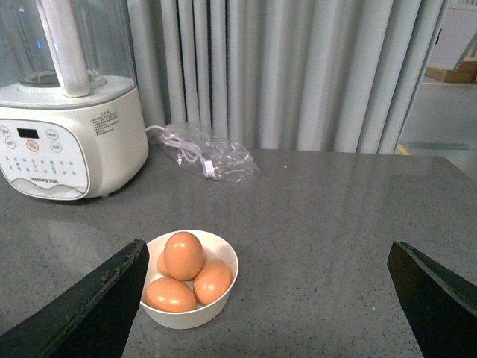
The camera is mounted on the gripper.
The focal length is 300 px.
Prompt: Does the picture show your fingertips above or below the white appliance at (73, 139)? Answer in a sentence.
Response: The fingertips appear below the white appliance at (73, 139) in the picture.

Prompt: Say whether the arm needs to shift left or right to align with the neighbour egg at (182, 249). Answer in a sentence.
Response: To bring the tool in line with the neighbour egg at (182, 249), nudge it left.

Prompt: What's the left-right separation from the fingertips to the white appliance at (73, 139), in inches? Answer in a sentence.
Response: The lateral shift required before the jaws line up with the white appliance at (73, 139) is 9.6 in left.

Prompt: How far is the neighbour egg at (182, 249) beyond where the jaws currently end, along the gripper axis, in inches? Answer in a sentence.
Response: Along the gripper's pointing direction, the neighbour egg at (182, 249) lies ahead of the fingertips by 6.1 in.

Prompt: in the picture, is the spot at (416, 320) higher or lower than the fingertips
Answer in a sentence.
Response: In the picture, the spot at (416, 320) appears lower than the fingertips.

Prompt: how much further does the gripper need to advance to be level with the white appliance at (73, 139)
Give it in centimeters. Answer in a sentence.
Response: Measured along the approach axis, the fingertips are short of the white appliance at (73, 139) by 31.8 cm.

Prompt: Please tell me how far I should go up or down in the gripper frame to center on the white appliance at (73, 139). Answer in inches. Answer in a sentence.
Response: For the arm to point straight at the white appliance at (73, 139), its up/down shift in the gripper frame is 3.5 in down.

